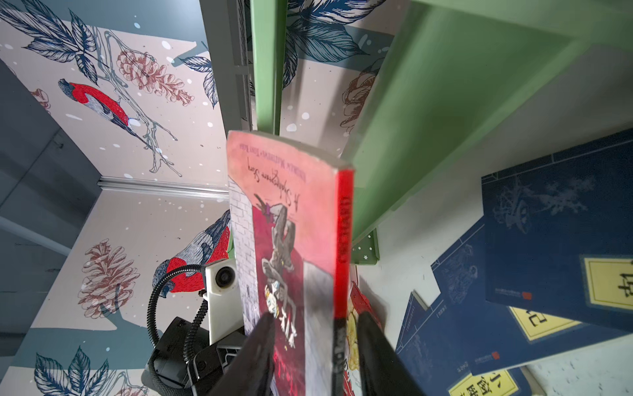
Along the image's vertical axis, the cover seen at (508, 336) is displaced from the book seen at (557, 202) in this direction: down.
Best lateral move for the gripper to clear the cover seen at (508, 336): left.
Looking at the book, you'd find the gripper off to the left in this shot.
